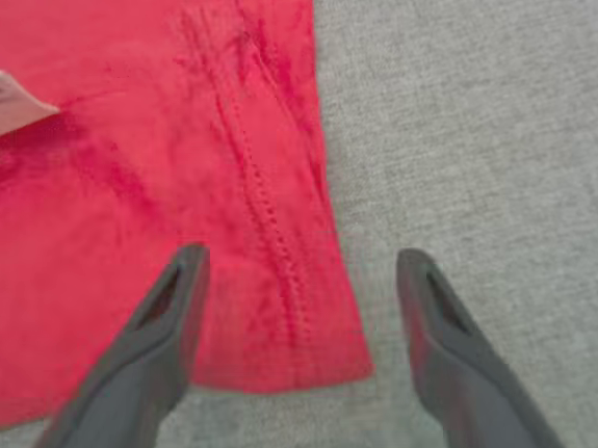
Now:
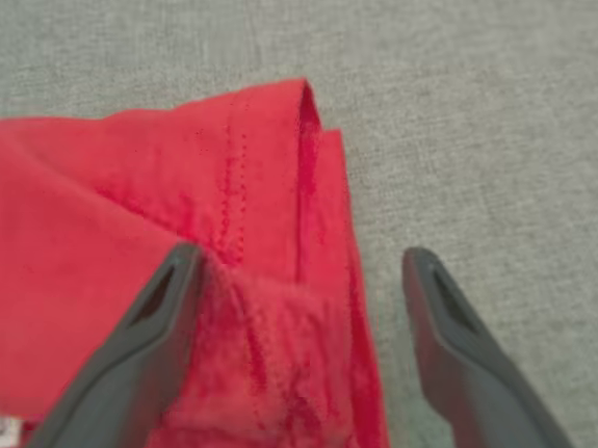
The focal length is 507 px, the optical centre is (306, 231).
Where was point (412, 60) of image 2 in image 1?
out of view
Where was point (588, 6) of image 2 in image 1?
out of view
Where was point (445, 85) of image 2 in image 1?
out of view
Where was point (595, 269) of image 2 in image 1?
[499, 44]
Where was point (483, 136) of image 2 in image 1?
out of view
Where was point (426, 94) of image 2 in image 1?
out of view
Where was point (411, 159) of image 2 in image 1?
out of view
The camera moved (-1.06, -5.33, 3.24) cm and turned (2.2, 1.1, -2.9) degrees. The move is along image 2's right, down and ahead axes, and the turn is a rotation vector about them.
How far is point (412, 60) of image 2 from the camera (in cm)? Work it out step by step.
Match in image 1: out of view, so can't triangulate
Estimated depth ≈ 14.2 cm
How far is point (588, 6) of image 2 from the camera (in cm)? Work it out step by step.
Match in image 1: out of view, so can't triangulate
Estimated depth ≈ 14.5 cm
